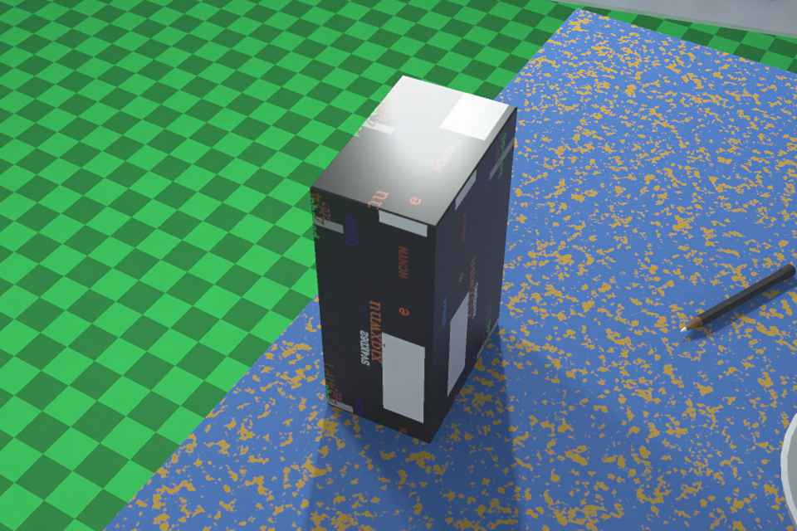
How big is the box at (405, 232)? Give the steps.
Real size ≈ 18.5 cm
Endpoints: (389, 427), (419, 81)
Apparent size = sqrt((419 - 389)^2 + (427 - 81)^2) = 347 px
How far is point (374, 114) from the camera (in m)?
0.540
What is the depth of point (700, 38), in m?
1.975
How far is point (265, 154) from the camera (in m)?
1.747
